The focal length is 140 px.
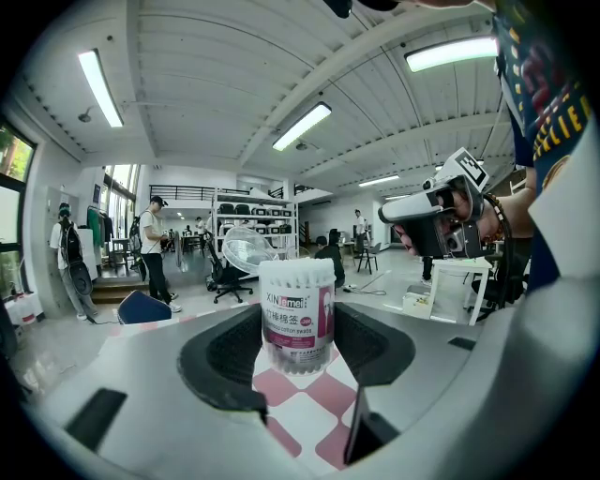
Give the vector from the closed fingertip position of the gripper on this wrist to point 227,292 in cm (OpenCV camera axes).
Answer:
(-124.2, 90.7, 211.0)

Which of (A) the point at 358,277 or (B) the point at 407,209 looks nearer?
(B) the point at 407,209

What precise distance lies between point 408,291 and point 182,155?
4922mm

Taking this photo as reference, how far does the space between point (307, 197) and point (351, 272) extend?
146.91 inches

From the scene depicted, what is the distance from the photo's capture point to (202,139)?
6.863 ft

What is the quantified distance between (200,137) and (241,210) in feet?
5.53

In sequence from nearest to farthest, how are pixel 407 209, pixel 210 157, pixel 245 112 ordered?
pixel 407 209 → pixel 245 112 → pixel 210 157

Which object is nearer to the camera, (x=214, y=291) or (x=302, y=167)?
(x=214, y=291)

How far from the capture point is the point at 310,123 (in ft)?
5.31

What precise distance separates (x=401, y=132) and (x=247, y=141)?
3016 mm

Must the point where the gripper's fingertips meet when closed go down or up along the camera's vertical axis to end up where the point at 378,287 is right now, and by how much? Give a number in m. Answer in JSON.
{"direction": "down", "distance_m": 0.957}

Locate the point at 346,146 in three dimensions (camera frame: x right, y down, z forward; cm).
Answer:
(107.6, -204.9, 277.0)

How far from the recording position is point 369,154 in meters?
2.97

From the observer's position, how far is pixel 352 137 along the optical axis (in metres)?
2.40

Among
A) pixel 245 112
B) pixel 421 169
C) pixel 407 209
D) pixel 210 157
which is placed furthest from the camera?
pixel 421 169

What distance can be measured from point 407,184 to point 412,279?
4.30m

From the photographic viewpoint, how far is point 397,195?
5795mm

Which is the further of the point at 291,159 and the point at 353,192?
the point at 353,192

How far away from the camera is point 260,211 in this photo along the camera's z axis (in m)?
3.11

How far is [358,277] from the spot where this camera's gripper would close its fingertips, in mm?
3594

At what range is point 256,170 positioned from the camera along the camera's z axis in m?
3.53

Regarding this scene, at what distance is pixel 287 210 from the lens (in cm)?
370.4

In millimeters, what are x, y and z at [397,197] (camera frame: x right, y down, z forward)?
(4669, -1904, 5721)

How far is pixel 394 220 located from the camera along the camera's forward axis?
0.562 ft

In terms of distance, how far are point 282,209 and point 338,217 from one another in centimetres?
331.2

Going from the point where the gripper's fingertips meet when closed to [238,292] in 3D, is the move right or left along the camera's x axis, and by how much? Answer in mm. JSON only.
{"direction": "left", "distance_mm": 1124}

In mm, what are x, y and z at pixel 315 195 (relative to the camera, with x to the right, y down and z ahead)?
(729, -1821, 5903)
